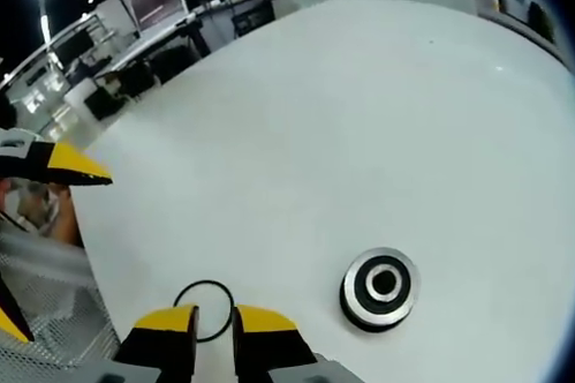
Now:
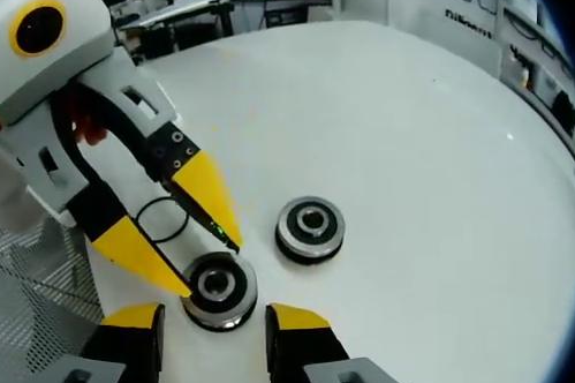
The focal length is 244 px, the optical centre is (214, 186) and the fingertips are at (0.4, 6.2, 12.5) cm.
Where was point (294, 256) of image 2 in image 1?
[368, 327]
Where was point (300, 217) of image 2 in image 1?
[369, 282]
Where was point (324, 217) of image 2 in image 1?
[396, 276]
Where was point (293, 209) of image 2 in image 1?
[359, 272]
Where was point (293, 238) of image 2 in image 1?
[364, 309]
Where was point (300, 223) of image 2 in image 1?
[370, 290]
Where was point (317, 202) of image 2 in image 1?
[384, 255]
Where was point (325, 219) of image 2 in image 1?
[397, 279]
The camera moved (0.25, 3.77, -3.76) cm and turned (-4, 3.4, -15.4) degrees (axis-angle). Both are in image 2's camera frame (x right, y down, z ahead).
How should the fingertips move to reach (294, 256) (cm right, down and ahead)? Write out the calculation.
Same point in image 1: (368, 327)
Lens distortion: too large to triangulate
Depth by eye ≈ 13.3 cm
Right of the camera ≈ 4.6 cm
Down from the camera ≈ 4.1 cm
Offset = (right, down, depth) - fingertips = (4.6, 4.1, 13.3) - (0.4, 6.2, 12.5) = (4.2, -2.1, 0.8) cm
Is that point where the fingertips would close? no
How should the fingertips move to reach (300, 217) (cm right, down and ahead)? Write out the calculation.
Same point in image 1: (369, 282)
Lens distortion: too large to triangulate
Depth by eye ≈ 13.6 cm
Right of the camera ≈ 5.0 cm
Down from the camera ≈ 1.8 cm
Offset = (right, down, depth) - fingertips = (5.0, 1.8, 13.6) - (0.4, 6.2, 12.5) = (4.6, -4.4, 1.1) cm
Is that point where the fingertips would close? no
